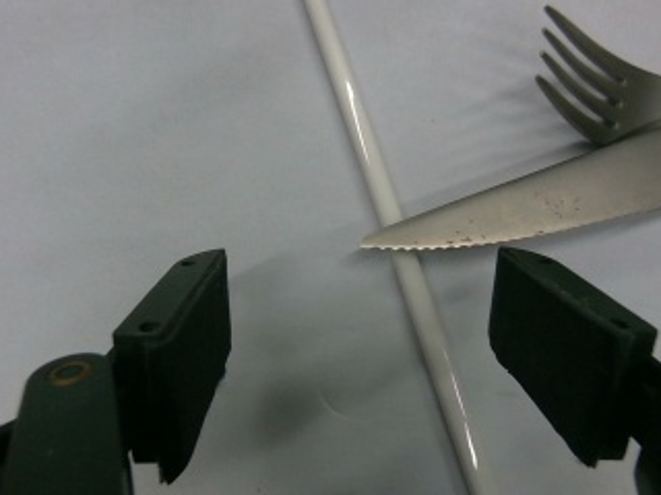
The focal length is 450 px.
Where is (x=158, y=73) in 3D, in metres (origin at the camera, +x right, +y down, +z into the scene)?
(-0.045, -0.046, 0.117)

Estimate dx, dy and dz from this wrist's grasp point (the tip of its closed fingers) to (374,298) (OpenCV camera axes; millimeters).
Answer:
(3, 6, 5)

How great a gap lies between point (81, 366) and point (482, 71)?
115 millimetres

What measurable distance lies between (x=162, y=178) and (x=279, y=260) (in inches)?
1.49

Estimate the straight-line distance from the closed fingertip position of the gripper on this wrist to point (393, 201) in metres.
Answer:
0.02

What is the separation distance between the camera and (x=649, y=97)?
0.12 metres

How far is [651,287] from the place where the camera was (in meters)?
0.12

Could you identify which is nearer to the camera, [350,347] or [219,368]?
[219,368]

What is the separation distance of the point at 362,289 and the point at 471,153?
0.05m

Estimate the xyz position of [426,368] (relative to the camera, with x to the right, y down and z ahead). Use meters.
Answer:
(0.025, 0.032, 0.119)

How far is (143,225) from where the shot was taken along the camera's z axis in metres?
0.12

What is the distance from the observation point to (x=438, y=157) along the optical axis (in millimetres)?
119

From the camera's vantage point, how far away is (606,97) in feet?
0.39

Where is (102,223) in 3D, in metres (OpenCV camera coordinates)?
(-0.060, -0.006, 0.117)

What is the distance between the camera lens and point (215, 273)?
0.279 feet

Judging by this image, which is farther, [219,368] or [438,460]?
[438,460]

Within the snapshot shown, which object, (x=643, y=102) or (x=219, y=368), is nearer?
(x=219, y=368)

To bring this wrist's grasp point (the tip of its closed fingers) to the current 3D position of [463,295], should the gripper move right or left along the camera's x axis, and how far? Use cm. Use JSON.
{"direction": "right", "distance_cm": 2.7}

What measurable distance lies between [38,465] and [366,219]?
88 mm

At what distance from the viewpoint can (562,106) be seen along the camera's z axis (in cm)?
11.6

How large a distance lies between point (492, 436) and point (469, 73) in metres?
0.10

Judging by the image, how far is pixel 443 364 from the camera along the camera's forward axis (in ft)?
0.39

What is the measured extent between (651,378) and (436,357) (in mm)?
57

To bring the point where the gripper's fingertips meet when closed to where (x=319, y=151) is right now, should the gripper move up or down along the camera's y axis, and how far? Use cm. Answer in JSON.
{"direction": "up", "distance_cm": 3.3}

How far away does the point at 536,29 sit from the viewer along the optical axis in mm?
121
